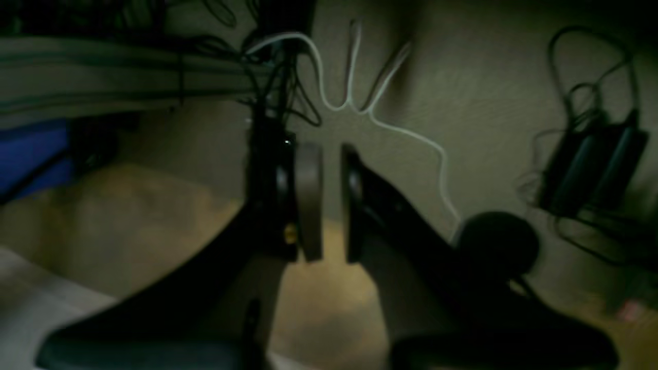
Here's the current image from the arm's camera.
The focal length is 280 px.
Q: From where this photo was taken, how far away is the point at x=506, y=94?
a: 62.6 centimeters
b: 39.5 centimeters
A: a: 62.6 centimeters
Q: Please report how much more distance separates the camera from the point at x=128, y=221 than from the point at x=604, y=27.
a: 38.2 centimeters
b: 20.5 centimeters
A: a: 38.2 centimeters
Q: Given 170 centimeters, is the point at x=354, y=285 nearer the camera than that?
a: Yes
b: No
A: a: Yes
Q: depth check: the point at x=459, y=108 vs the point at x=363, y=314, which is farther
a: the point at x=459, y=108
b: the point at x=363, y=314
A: b: the point at x=363, y=314
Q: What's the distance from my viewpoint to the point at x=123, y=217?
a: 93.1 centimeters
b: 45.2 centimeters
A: a: 93.1 centimeters
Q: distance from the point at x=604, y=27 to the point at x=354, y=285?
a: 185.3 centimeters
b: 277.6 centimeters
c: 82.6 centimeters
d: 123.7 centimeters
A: c: 82.6 centimeters
